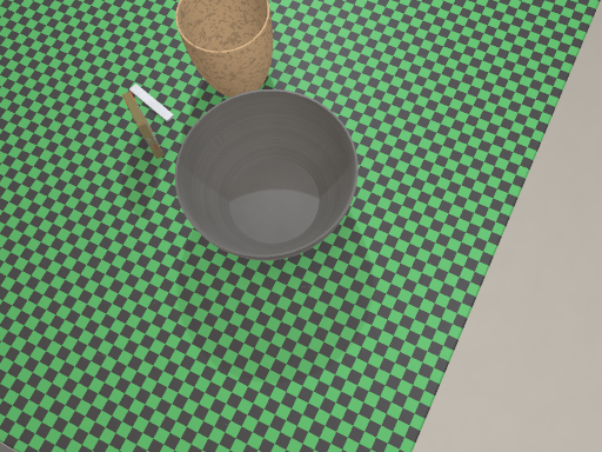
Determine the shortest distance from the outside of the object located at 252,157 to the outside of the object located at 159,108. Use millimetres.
About 92 millimetres.

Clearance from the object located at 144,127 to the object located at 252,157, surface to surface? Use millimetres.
About 51 millimetres.

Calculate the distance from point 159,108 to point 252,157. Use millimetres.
About 132 millimetres.

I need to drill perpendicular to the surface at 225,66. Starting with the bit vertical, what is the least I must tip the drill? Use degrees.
About 88°.

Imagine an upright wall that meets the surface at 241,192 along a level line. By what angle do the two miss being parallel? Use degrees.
About 90°.

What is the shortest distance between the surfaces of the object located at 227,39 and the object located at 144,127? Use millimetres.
About 73 millimetres.

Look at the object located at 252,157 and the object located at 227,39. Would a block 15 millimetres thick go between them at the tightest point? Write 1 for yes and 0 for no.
1

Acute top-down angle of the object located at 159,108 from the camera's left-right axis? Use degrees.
About 42°.

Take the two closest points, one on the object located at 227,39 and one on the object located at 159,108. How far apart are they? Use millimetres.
About 55 millimetres.

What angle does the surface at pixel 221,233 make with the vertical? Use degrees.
About 31°.

